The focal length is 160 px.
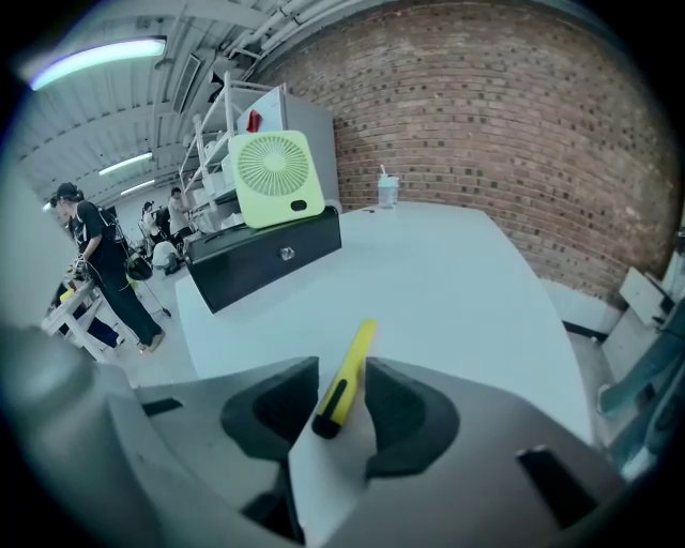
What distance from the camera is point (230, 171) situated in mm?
1102

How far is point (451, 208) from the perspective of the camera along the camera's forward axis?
777 mm

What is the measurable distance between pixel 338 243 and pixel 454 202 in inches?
43.00

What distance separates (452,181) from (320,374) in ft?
4.227

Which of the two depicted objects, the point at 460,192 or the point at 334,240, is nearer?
the point at 334,240

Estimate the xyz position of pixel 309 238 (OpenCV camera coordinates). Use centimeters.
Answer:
(-5.4, -6.2, 25.4)

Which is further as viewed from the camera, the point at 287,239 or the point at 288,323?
the point at 287,239

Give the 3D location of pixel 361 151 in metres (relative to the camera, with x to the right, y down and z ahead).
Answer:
(0.139, -0.990, 1.095)

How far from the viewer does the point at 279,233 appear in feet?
0.701

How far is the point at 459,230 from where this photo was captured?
40.2 cm

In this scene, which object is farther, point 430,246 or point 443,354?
point 430,246

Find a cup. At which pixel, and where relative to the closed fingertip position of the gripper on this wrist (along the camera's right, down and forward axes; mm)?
(387, 189), offset (211, -452, 576)

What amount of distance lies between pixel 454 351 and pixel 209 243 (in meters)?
0.327

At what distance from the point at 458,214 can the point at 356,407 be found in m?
0.814

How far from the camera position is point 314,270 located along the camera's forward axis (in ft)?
0.819

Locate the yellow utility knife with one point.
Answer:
(350, 369)

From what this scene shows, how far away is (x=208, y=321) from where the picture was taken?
0.160 m

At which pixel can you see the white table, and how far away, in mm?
[459,278], 202 mm

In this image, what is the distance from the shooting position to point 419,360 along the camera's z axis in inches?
4.47

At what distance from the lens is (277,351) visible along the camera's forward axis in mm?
129
